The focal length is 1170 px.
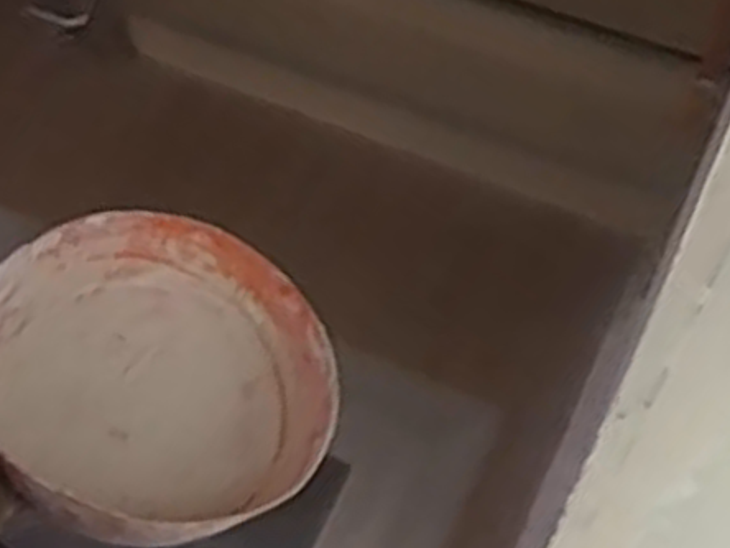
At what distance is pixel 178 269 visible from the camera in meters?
0.729

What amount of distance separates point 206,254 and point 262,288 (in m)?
0.041

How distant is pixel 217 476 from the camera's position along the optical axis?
67.4 centimetres

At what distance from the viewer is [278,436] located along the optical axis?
69.9cm

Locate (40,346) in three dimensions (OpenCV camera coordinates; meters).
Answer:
(-0.189, 0.042, 0.673)

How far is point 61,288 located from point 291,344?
142mm

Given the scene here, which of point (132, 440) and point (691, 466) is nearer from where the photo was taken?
point (132, 440)

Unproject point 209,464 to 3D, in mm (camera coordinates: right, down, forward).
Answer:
(-92, 112, 676)

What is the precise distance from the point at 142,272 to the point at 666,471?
0.383 metres

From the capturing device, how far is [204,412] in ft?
2.280

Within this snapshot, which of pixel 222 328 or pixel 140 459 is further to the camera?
pixel 222 328

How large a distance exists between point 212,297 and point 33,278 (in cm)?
11.3

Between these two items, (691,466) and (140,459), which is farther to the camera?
(691,466)

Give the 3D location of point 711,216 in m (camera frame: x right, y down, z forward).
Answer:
(0.168, -0.027, 0.576)

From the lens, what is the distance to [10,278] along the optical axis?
65.3 cm

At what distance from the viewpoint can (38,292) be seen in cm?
68.9

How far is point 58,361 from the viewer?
67.1cm

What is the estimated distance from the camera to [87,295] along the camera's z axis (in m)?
0.704

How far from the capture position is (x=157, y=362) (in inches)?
27.53

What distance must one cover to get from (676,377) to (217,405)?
0.281 metres

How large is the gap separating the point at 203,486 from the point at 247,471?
2.8 centimetres
